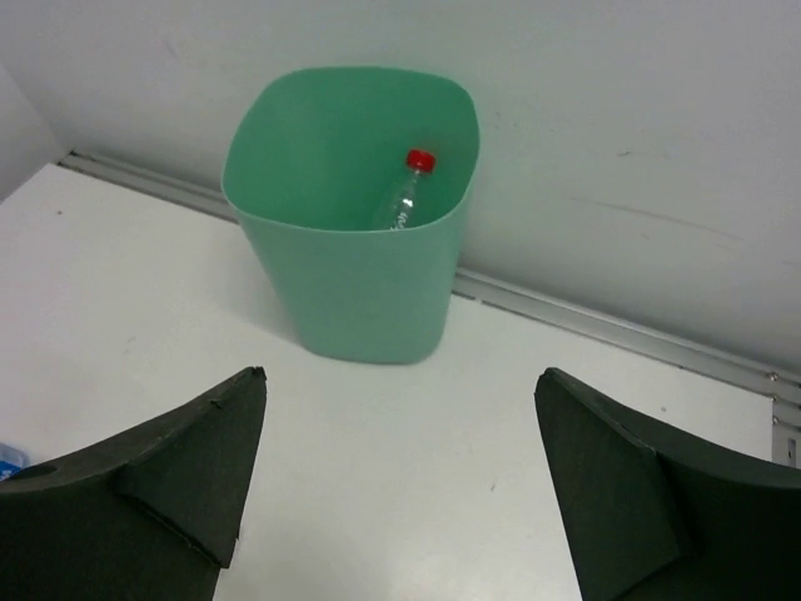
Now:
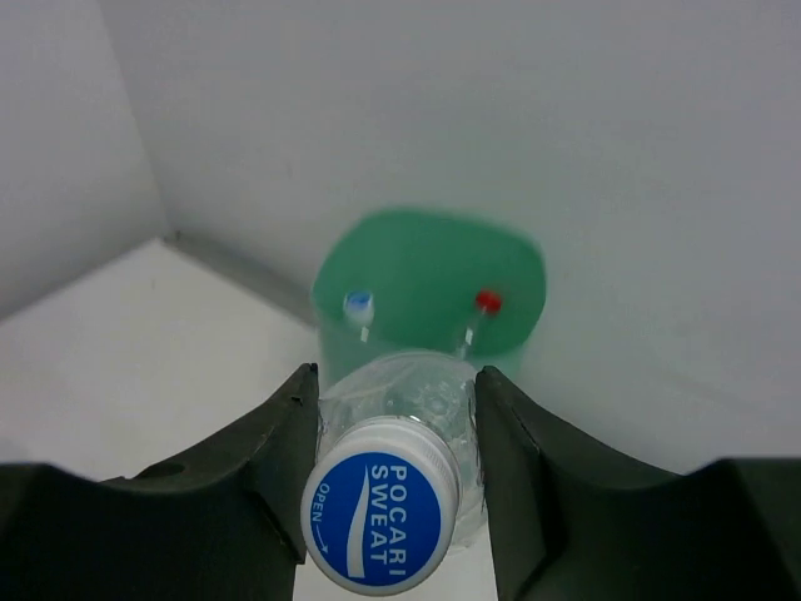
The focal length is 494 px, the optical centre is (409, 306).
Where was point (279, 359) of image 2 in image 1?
[221, 267]
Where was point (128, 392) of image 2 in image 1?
[70, 335]
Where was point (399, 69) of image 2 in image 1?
out of view
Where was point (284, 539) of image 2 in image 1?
on the gripper
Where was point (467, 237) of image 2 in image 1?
[383, 90]
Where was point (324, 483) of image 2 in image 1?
moved
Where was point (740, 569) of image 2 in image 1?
on the gripper
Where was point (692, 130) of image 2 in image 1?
out of view
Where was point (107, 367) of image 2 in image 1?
[39, 315]
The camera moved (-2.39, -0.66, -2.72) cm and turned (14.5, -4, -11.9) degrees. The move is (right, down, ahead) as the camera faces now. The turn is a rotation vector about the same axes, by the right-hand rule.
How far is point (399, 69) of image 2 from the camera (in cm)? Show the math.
Match in image 1: out of view, so can't triangulate
Estimated depth ≈ 53.6 cm
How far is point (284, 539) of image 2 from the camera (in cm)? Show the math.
Match in image 1: it moves with the camera, so can't triangulate
Estimated depth ≈ 9.3 cm
